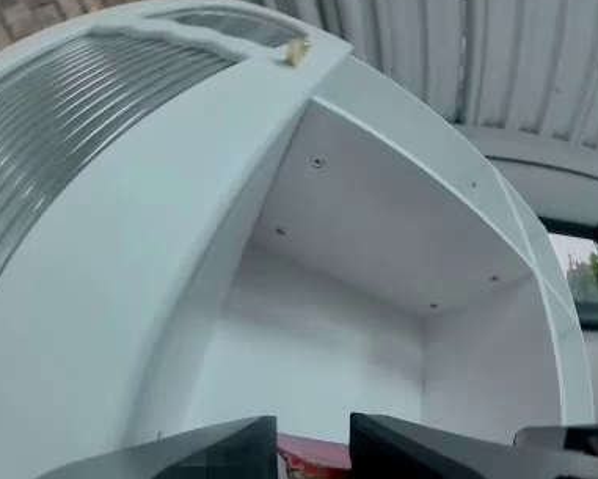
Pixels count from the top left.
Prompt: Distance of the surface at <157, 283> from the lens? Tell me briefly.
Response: Looks like 7.0 centimetres.

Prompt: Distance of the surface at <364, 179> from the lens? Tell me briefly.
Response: Looks like 27.1 centimetres.

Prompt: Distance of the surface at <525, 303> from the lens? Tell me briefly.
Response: Looks like 26.7 centimetres.

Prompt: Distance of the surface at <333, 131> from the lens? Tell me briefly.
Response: Looks like 24.0 centimetres.

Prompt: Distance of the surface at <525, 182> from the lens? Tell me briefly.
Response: Looks like 115.0 centimetres.

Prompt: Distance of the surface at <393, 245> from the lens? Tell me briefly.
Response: Looks like 33.3 centimetres.

